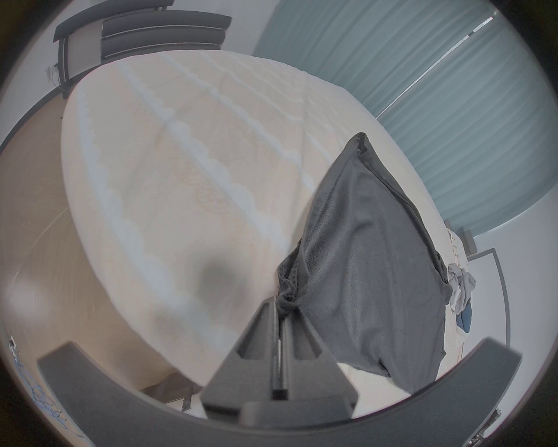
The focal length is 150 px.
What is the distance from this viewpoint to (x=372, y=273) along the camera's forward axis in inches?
6.42

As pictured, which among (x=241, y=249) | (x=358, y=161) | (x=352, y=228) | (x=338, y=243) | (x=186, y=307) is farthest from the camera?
(x=358, y=161)

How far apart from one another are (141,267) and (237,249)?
0.06 meters

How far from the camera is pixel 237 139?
130mm

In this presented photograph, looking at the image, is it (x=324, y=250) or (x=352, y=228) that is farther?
(x=352, y=228)

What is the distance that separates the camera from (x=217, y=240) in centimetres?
9.3

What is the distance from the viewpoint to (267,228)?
112 mm

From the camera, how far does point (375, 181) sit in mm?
259

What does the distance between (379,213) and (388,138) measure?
2.728 feet

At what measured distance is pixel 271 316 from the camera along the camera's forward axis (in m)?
0.07

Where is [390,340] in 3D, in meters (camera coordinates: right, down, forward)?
(0.145, 0.150, 0.134)

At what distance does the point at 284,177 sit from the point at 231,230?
0.07 meters

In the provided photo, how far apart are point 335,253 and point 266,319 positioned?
9.8cm

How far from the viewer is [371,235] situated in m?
0.19

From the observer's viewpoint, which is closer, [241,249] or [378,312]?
[241,249]

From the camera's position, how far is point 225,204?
0.10 meters

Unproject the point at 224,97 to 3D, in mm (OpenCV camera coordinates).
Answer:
(-67, -159, 148)

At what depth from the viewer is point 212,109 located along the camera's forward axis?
0.13m

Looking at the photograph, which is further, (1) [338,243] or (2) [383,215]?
(2) [383,215]

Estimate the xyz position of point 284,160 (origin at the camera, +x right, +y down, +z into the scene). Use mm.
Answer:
(7, -65, 147)

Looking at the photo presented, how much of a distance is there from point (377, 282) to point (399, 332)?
0.09 metres

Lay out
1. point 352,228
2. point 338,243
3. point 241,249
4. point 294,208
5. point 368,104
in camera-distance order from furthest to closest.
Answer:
point 368,104
point 352,228
point 338,243
point 294,208
point 241,249

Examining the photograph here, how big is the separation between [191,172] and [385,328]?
26.4cm
